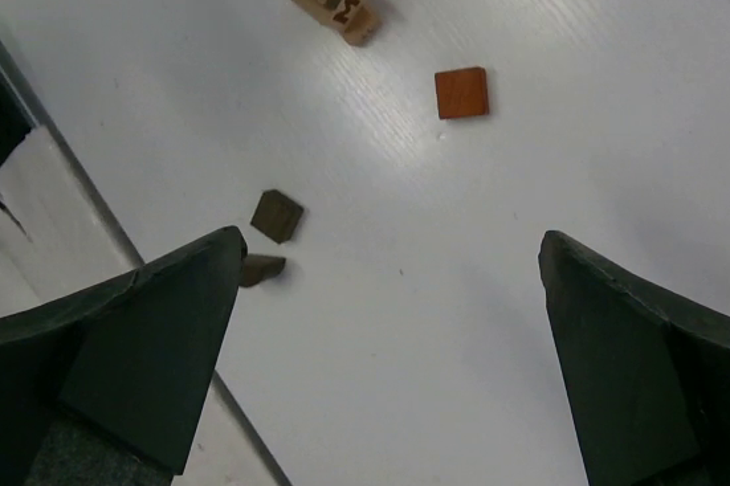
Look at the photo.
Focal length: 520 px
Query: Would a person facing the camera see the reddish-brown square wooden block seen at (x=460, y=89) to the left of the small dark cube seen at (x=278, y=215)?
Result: yes
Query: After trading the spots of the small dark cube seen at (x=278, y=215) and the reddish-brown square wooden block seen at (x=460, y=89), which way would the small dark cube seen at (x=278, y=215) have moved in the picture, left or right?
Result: right
